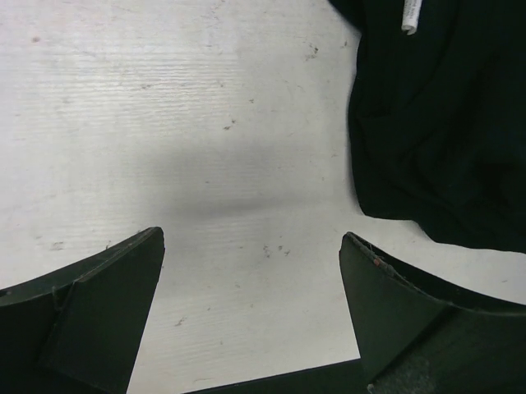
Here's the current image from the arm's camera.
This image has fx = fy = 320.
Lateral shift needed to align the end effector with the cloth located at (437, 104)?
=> right: 0.123 m
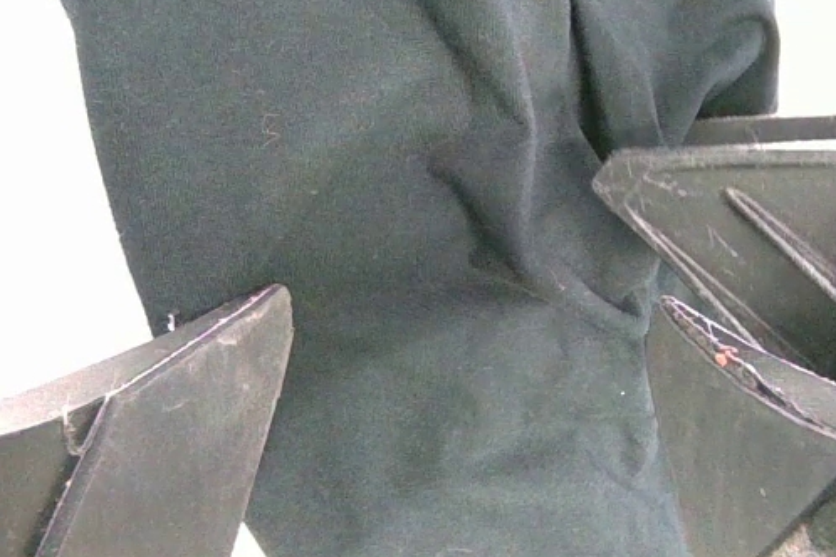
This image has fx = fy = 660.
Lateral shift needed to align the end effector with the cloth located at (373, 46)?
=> left: 0.021 m
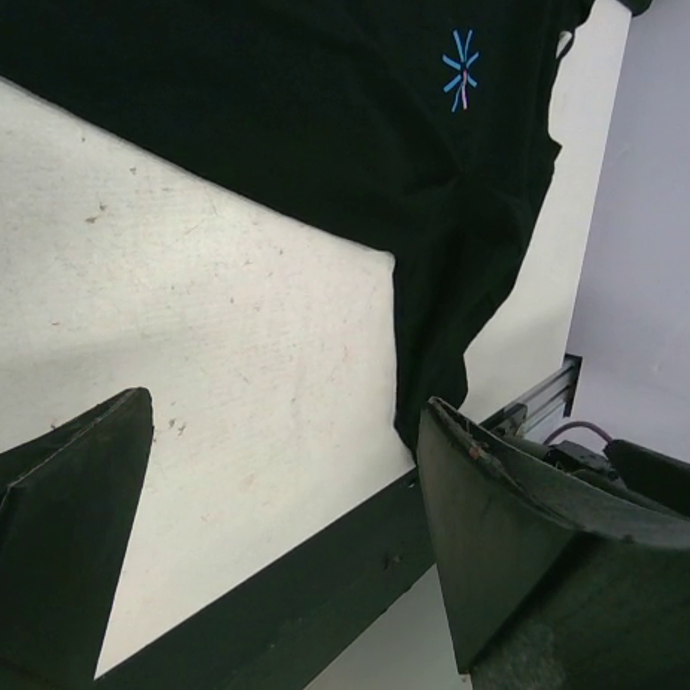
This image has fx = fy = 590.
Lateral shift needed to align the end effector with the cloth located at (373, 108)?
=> right: 0.040 m
